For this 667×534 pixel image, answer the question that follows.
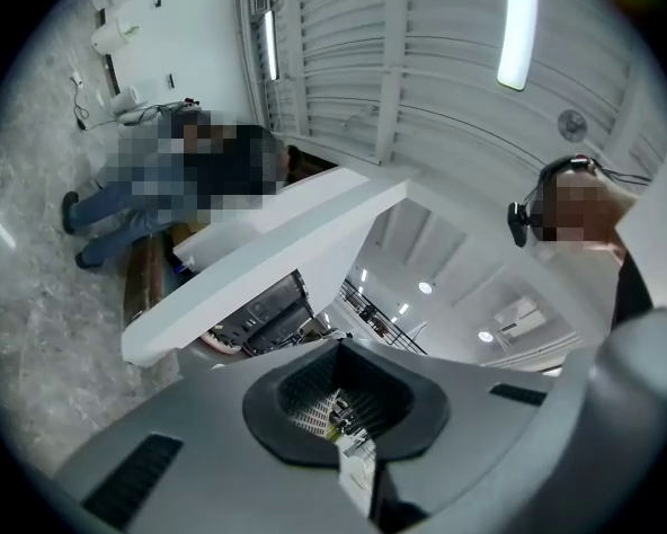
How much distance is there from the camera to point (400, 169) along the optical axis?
63.07 inches

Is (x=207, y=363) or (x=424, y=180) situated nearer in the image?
(x=207, y=363)

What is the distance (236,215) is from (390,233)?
22.608 feet

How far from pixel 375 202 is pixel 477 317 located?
731.8 centimetres

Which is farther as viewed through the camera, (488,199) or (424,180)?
(424,180)

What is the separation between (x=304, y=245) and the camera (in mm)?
1074

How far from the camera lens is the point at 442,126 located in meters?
1.128

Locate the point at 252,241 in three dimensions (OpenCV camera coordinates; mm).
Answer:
(-513, -158, 1019)

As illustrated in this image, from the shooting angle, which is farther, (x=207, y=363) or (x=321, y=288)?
(x=321, y=288)

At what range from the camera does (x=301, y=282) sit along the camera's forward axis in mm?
1563

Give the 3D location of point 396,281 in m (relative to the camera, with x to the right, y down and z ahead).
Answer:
(3.023, 0.698, 7.915)

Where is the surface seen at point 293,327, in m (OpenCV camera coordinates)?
(-0.562, 0.849, 2.296)

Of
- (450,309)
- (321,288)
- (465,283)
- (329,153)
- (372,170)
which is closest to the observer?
(372,170)

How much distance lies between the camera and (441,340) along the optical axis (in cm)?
612.3

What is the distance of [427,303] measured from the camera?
23.383 feet

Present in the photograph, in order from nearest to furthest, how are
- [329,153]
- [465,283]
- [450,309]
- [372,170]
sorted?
[372,170], [329,153], [465,283], [450,309]

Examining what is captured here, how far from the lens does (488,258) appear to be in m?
4.263

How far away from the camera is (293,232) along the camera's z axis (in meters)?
1.055

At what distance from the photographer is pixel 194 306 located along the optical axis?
2.495 ft

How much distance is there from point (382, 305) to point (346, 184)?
786.5cm

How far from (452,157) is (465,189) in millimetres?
351

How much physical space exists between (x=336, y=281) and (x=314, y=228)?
3356mm

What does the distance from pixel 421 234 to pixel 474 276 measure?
251.7 centimetres
